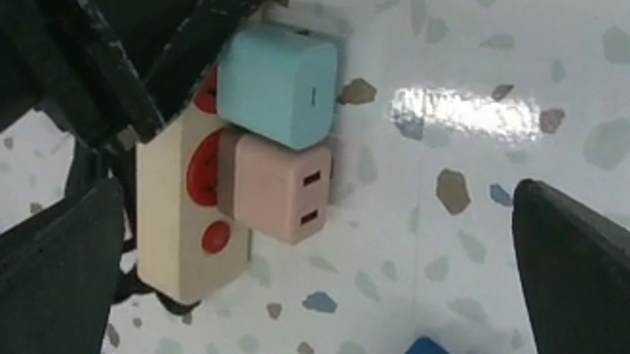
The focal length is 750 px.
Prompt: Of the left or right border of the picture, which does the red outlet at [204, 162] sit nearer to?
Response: Left.

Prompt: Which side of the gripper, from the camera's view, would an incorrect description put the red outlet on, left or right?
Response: Right.

